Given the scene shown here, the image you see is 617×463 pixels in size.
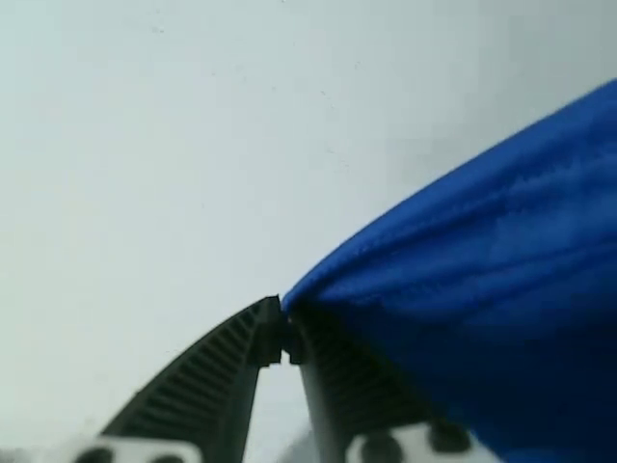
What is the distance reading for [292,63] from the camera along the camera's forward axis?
32.7cm

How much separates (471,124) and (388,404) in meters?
0.314

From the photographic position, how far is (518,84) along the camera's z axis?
13.76 inches

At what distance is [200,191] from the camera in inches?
12.79

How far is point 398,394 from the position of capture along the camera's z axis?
91 mm

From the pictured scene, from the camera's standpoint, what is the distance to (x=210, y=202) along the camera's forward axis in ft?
1.070

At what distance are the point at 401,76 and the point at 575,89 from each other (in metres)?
0.141

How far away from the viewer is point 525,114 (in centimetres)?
35.7

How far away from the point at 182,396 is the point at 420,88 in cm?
31.6

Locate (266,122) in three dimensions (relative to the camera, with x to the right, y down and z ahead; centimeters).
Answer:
(-3.0, -8.4, 32.8)

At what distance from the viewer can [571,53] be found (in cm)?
34.1

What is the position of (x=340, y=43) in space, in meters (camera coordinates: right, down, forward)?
(0.026, -0.141, 0.327)

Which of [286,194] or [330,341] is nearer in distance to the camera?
[330,341]

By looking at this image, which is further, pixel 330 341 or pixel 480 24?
pixel 480 24

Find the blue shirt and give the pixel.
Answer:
(481, 288)

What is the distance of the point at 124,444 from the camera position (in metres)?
0.077

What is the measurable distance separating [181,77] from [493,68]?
239 millimetres
